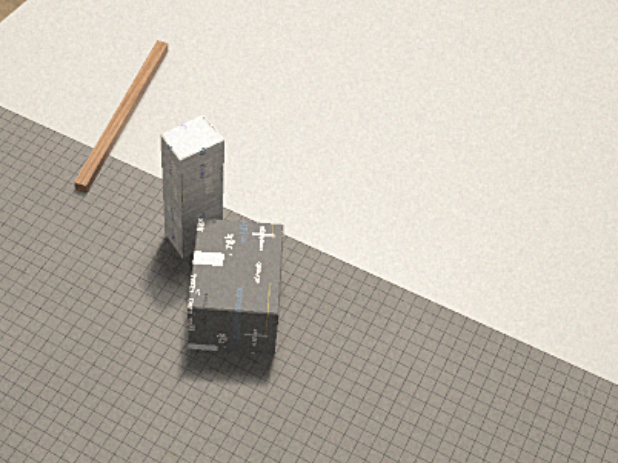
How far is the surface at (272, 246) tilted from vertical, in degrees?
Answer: 89
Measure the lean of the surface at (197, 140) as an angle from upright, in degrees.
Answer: 88
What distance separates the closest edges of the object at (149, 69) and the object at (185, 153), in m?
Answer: 0.061
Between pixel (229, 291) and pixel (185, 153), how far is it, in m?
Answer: 0.081
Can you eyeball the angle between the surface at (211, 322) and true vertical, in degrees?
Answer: 0
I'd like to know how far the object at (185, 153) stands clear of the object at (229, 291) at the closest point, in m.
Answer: 0.007
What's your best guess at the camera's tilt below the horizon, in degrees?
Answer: 54
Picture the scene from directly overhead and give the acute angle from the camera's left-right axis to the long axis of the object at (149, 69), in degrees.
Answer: 72
